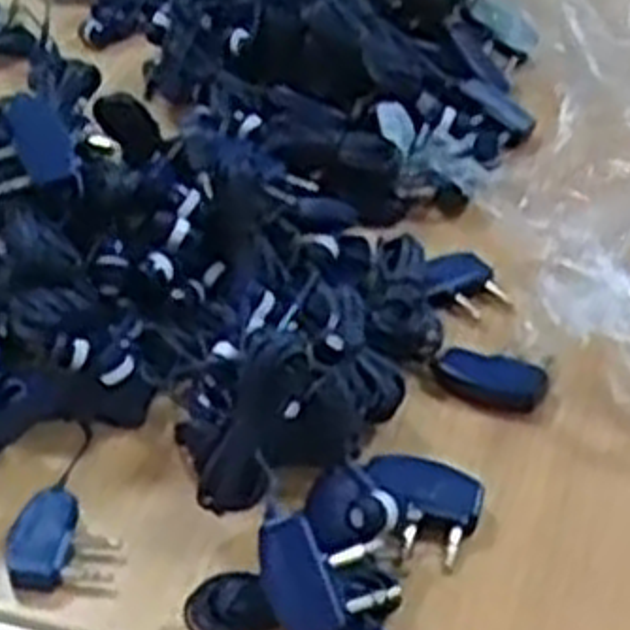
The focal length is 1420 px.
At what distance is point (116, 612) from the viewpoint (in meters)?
0.404

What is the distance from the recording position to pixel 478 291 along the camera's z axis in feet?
1.679

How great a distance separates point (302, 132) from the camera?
56.7 centimetres

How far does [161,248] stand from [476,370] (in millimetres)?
114

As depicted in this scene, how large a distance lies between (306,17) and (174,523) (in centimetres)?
25.1

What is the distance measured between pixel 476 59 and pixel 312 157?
106mm

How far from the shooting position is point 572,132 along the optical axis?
60.0 cm

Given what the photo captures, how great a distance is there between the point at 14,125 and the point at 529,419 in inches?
7.79

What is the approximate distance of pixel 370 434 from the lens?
0.450m

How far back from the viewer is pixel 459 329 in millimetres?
507

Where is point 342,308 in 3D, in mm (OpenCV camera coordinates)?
(9, -2, 471)

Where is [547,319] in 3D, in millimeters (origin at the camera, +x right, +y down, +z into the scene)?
(78, 2, 488)

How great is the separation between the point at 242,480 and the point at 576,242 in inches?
5.72

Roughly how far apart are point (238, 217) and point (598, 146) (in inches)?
6.76

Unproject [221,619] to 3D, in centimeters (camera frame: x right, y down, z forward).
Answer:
(-2.5, 8.3, 38.6)

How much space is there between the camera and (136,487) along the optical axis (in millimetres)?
442

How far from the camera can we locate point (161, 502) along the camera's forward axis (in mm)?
436

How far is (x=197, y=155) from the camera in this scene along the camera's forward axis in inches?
19.88
